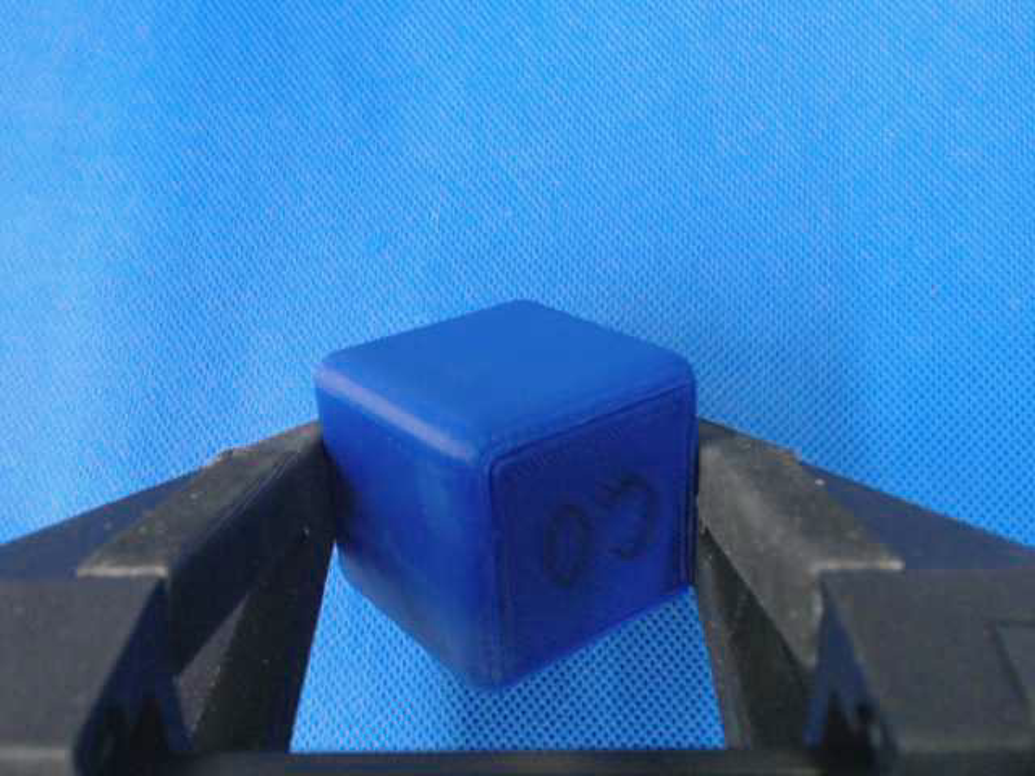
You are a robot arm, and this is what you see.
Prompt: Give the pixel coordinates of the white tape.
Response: not in the image

Prompt: Can the hand, opened 0.02 meters, get around the block at (471, 404)? Return a boolean.
Response: false

